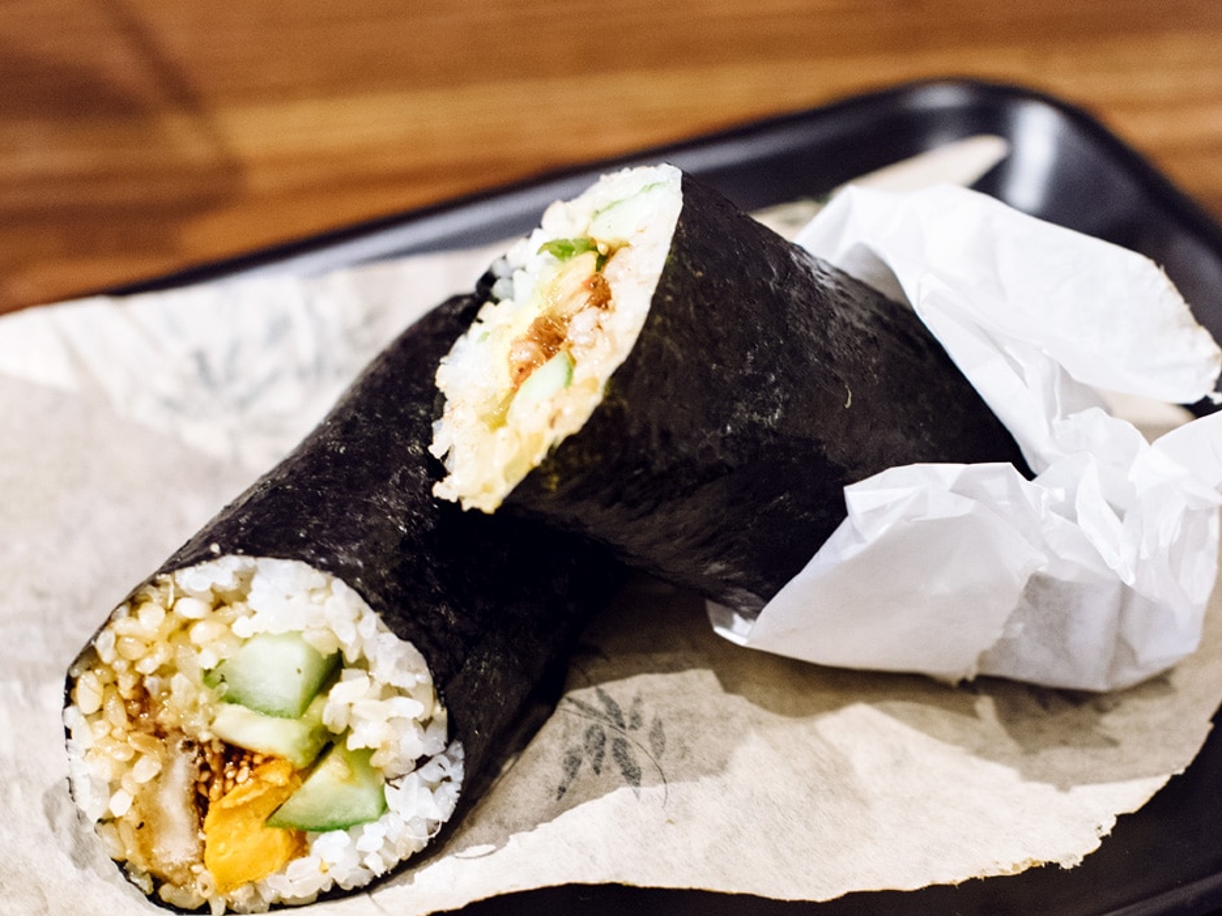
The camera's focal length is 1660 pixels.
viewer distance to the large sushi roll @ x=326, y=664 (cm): 21.5
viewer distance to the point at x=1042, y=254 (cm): 24.8
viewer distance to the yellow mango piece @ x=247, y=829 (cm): 21.2
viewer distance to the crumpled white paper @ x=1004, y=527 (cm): 22.9
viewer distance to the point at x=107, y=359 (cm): 28.5
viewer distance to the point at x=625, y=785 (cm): 22.8
